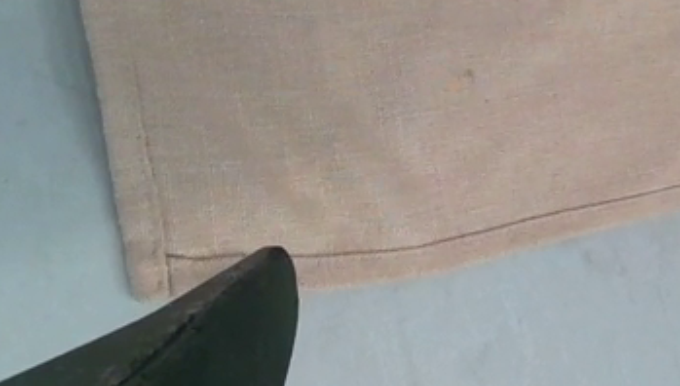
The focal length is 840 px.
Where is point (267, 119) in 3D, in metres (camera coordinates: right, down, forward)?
(-0.020, -0.022, 0.257)

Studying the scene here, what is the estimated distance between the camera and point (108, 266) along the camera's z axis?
243mm

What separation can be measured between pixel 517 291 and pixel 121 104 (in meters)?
0.139

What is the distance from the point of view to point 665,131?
1.009ft

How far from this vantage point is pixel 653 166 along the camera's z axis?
1.002 ft

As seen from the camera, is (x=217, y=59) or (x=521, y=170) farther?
(x=521, y=170)

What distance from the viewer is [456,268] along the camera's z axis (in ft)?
0.910

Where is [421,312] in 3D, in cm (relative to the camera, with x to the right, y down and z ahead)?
(2.7, 3.9, 27.3)

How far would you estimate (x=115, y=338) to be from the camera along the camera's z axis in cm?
11.0

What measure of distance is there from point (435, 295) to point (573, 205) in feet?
0.205

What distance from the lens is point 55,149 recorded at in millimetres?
239

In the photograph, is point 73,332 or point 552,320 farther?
point 552,320

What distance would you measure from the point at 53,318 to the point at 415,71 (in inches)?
4.98

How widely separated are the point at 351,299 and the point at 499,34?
0.103 m

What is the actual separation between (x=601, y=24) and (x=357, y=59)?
0.319 ft

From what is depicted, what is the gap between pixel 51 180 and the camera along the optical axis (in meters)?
0.239

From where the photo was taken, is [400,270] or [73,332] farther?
[400,270]

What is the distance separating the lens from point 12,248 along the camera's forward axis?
0.773 ft

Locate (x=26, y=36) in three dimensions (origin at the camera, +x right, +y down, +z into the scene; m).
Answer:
(-0.079, -0.041, 0.237)

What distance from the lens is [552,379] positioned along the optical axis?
0.290m

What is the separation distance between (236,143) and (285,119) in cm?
1.6
